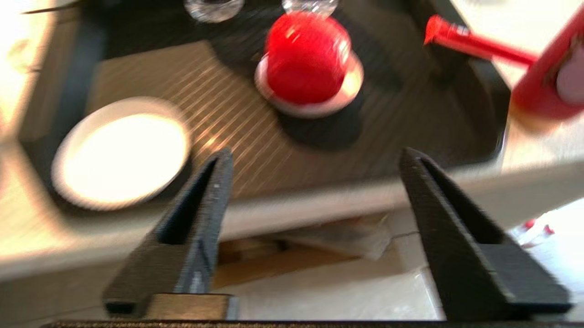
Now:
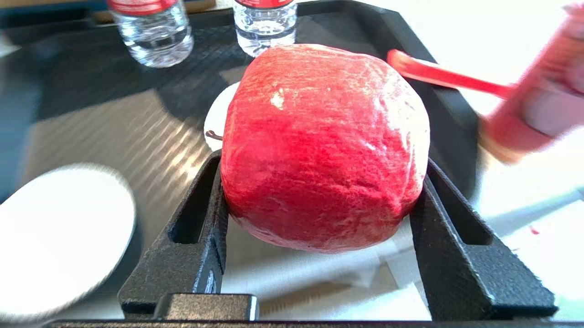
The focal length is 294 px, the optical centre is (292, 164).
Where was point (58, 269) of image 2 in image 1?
[124, 179]
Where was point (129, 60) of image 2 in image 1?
[183, 13]
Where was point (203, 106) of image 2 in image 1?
[249, 58]
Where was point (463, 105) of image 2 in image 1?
[493, 74]
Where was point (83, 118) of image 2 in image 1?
[143, 60]
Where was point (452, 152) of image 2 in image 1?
[478, 117]
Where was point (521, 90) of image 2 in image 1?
[552, 57]
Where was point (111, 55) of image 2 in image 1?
[167, 8]
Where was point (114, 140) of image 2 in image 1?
[170, 81]
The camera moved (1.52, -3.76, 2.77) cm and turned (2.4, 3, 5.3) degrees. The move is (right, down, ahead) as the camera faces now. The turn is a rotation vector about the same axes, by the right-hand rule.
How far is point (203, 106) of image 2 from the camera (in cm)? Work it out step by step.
In image 1: (249, 58)
Lens distortion: small
Without the rotation = (249, 58) rotated by (-2.4, -3, -5.3) degrees = (225, 76)
Disparity in y = 76 − 106 = -30 px
Pixels from centre = 76 − 164 = -88 px
Depth = (focal length × move down − pixels from centre × move ahead) ÷ disparity = (294 × (-3.76) − (-88) × 2.77) ÷ (-30) = (-1105.44 − (-243.76)) ÷ (-30) = -861.68 ÷ (-30) = 28.7 cm
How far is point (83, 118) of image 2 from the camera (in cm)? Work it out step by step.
In image 1: (143, 60)
Lens distortion: small
Without the rotation = (143, 60) rotated by (-2.4, -3, -5.3) degrees = (117, 86)
Disparity in x = 117 − 83 = 34 px
Pixels from centre = 117 − 292 = -175 px
Depth = (focal length × move right − pixels from centre × move ahead) ÷ disparity = (294 × 1.52 − (-175) × 2.77) ÷ 34 = (446.88 − (-484.75)) ÷ 34 = 931.63 ÷ 34 = 27.4 cm
